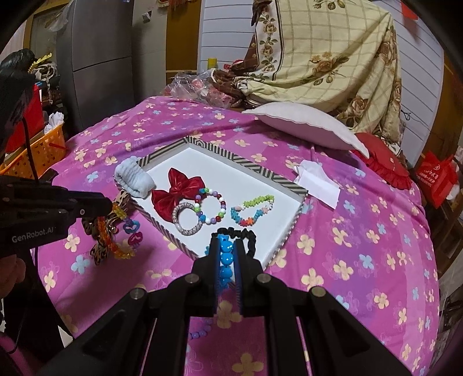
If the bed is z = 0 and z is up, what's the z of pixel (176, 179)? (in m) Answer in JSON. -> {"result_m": 0.029}
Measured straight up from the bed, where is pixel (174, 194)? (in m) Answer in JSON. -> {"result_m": 0.019}
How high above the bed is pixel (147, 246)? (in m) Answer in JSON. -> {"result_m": 0.000}
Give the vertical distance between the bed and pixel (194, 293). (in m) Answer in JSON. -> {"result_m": 0.160}
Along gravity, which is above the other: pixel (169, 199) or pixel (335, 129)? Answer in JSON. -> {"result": "pixel (335, 129)"}
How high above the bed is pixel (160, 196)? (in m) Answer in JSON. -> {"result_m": 0.026}
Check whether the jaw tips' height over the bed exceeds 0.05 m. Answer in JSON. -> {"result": true}
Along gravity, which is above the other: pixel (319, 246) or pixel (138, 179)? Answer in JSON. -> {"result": "pixel (138, 179)"}
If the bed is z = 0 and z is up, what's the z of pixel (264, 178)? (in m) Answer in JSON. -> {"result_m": 0.018}
